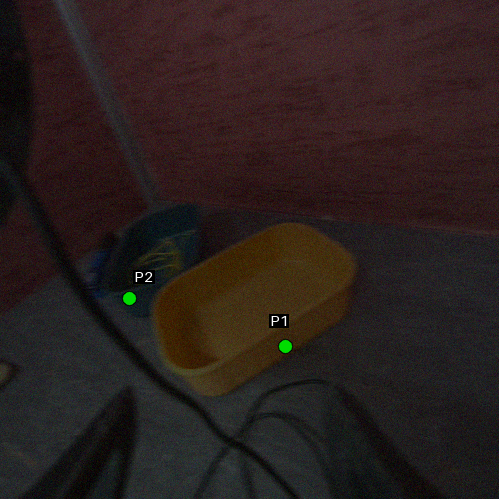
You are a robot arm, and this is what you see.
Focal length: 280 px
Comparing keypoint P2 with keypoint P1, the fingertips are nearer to keypoint P1.
